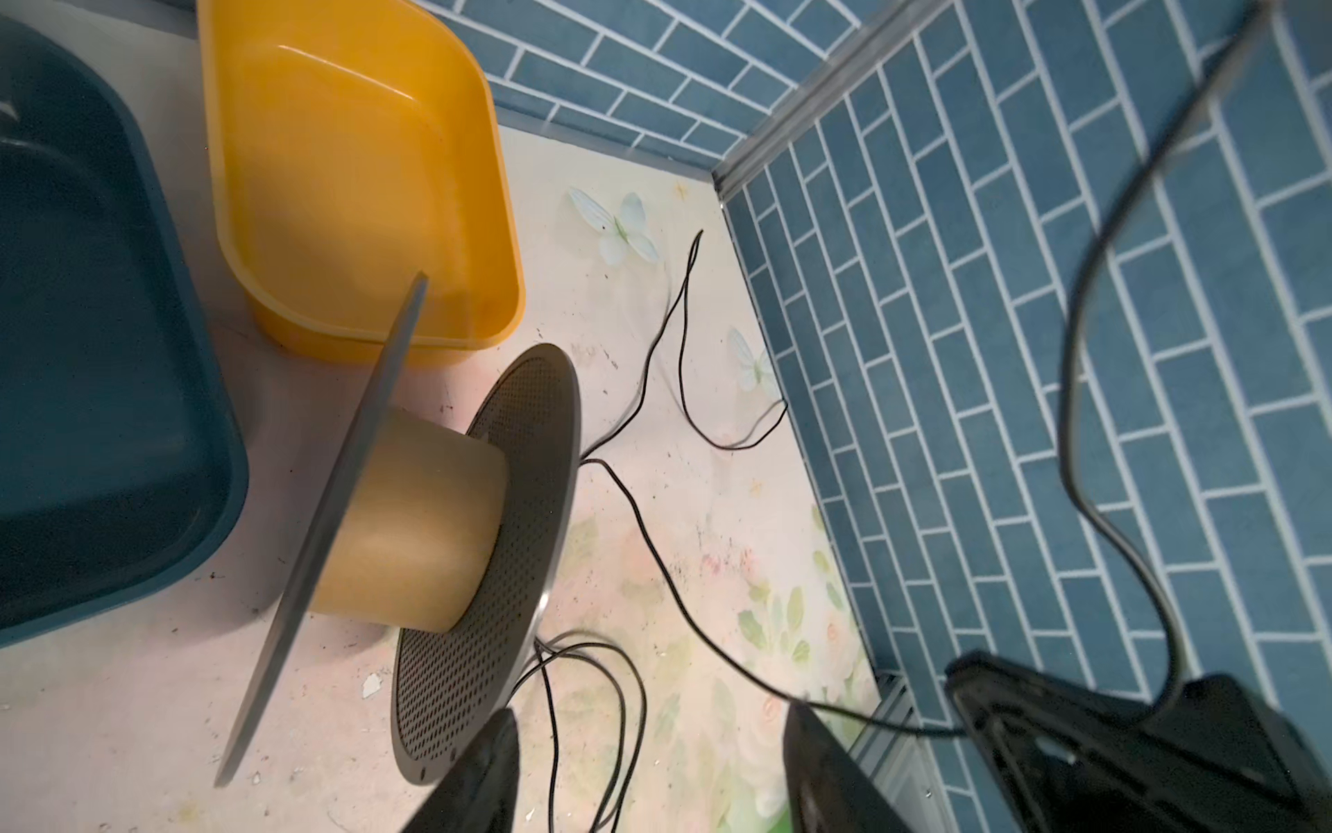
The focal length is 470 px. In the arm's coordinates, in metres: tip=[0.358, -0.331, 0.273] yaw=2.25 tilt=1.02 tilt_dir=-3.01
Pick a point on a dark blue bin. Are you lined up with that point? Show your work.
Dark blue bin: pixel (122, 452)
Going straight down, the gripper lands at: (362, 669)
Gap right in the image ~ -0.125 m
Gap up in the image ~ 0.101 m
Image right, in the arm's axes = (cos(yaw), sin(yaw)) = (cos(2.25), sin(2.25)) = (-0.628, 0.778)
Image up, in the arm's axes = (-sin(yaw), cos(yaw)) = (-0.778, -0.628)
Move = gap right * image right + gap up * image up = -0.125 * (-0.628, 0.778) + 0.101 * (-0.778, -0.628) = (0.000, -0.161) m
New position = tip + move = (0.358, -0.331) + (0.000, -0.161) = (0.358, -0.492) m
Distance to move = sqrt(0.000**2 + (-0.161)**2) = 0.161 m
Lined up (within 0.02 m)? 0.161 >= 0.02, so no
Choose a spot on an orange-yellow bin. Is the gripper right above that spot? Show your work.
Orange-yellow bin: pixel (354, 134)
Going straight down, the gripper lands at: (362, 669)
Gap right in the image ~ -0.068 m
Gap up in the image ~ 0.348 m
Image right, in the arm's axes = (cos(yaw), sin(yaw)) = (cos(2.25), sin(2.25)) = (-0.628, 0.778)
Image up, in the arm's axes = (-sin(yaw), cos(yaw)) = (-0.778, -0.628)
Move = gap right * image right + gap up * image up = -0.068 * (-0.628, 0.778) + 0.348 * (-0.778, -0.628) = (-0.228, -0.271) m
New position = tip + move = (0.358, -0.331) + (-0.228, -0.271) = (0.130, -0.602) m
Distance to move = sqrt((-0.228)**2 + (-0.271)**2) = 0.354 m
Lined up (within 0.02 m)? 0.354 >= 0.02, so no
